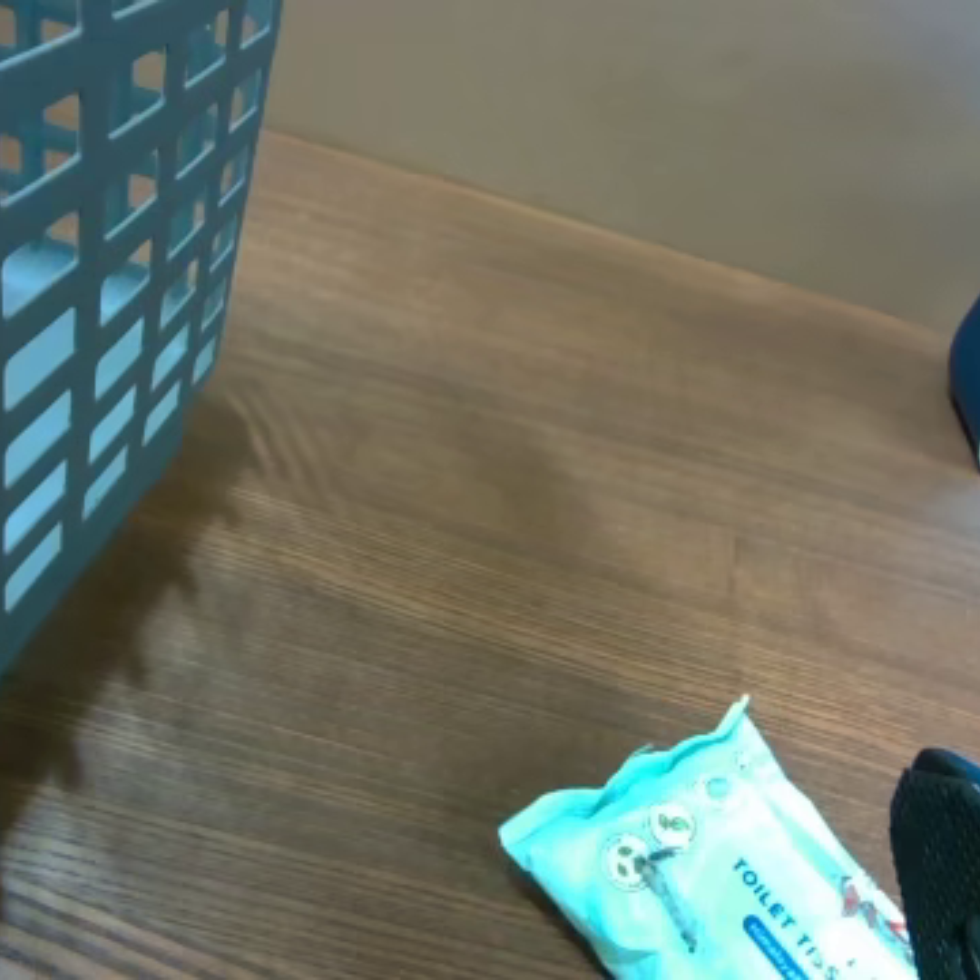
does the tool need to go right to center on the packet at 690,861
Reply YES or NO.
YES
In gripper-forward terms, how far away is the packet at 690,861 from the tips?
The packet at 690,861: 8.8 centimeters.
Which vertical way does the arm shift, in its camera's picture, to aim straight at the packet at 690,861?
Go down to aim at the packet at 690,861.
